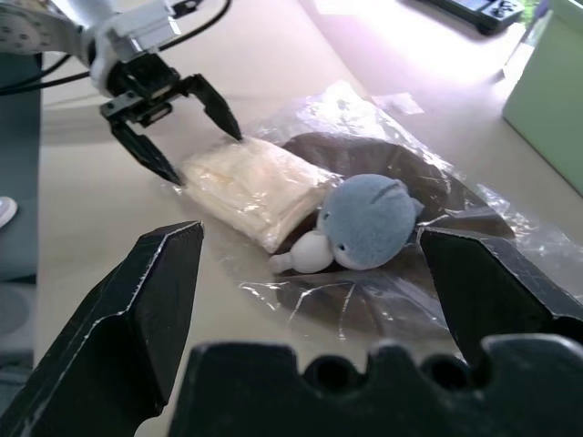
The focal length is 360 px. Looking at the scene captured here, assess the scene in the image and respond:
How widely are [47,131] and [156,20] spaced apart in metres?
0.187

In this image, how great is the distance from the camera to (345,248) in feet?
0.818

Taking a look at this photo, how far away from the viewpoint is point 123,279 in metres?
0.064

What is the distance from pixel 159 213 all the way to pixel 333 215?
0.145 meters

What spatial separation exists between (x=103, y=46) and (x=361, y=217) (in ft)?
0.744

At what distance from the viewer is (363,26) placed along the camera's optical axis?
1.845 feet

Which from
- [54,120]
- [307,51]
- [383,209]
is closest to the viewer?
[383,209]

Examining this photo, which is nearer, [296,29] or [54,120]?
[54,120]

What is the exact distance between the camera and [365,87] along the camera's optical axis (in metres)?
0.443

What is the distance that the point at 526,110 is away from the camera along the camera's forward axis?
1.270 feet

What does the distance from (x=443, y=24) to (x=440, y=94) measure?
0.731 feet

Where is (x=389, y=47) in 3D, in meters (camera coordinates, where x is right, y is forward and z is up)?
(0.147, 0.524, 0.248)

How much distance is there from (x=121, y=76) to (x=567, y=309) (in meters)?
0.308

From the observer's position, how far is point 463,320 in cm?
8.0

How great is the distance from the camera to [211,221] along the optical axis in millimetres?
298

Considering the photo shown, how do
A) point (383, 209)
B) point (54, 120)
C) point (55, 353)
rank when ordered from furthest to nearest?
point (54, 120)
point (383, 209)
point (55, 353)

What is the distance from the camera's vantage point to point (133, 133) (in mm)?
284

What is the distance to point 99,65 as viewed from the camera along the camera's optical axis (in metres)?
0.278

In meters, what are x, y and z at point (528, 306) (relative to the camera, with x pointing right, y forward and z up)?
(0.041, 0.061, -0.015)

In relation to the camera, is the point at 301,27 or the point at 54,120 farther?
the point at 301,27

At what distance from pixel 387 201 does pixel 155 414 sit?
0.212 m

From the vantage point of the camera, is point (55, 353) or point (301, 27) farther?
point (301, 27)

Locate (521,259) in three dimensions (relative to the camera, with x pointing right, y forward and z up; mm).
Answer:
(45, 70, -8)
